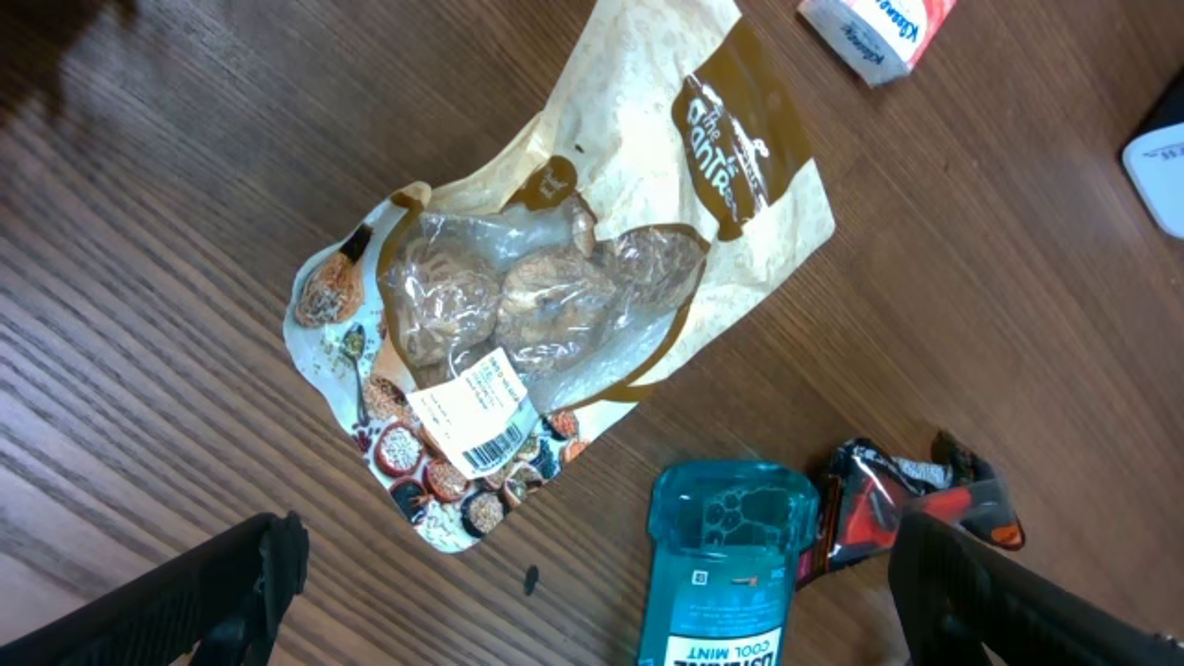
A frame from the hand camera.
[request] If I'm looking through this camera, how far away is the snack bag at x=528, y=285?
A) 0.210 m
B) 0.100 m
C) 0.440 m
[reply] A
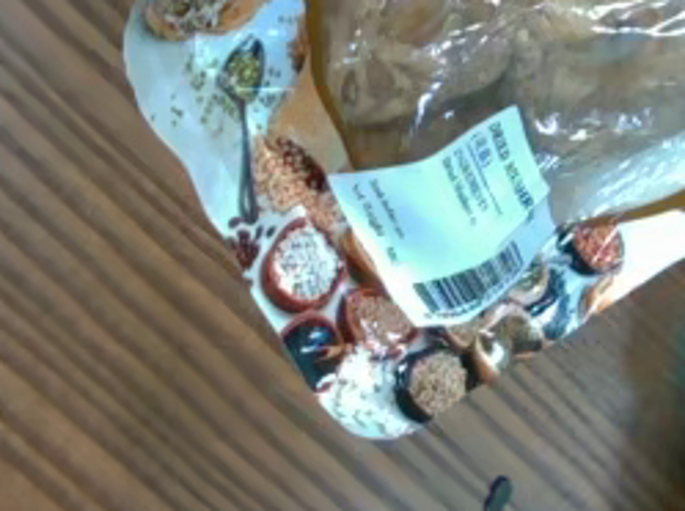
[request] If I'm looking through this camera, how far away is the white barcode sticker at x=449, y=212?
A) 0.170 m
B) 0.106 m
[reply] A
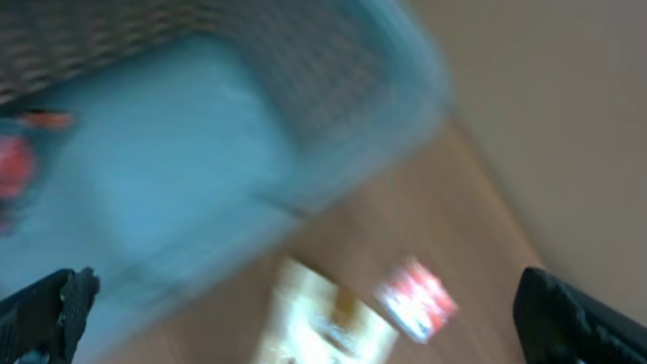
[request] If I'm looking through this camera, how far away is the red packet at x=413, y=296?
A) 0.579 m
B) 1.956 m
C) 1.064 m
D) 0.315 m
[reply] A
